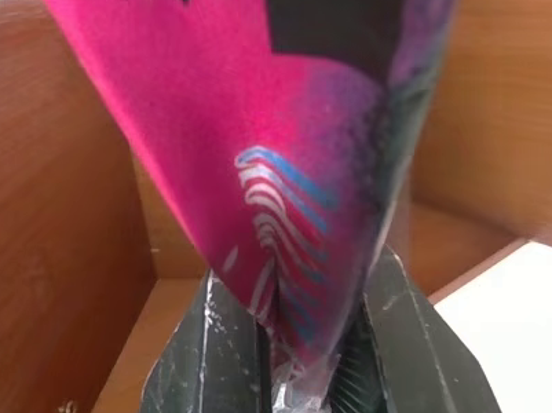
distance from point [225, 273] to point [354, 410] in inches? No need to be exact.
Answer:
About 1in.
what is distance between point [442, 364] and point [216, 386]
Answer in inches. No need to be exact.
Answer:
About 1in.
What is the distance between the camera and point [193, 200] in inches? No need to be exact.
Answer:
About 2in.
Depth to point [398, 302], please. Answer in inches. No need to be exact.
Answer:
About 3in.
